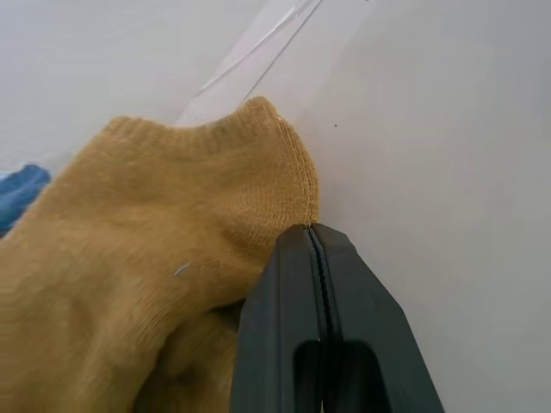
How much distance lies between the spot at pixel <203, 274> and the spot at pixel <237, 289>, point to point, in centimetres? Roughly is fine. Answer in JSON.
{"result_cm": 1}
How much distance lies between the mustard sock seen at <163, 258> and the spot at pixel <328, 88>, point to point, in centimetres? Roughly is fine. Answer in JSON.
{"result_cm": 9}
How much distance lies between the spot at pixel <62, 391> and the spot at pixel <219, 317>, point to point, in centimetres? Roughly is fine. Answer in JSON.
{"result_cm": 4}
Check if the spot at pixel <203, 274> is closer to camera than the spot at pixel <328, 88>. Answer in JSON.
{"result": true}
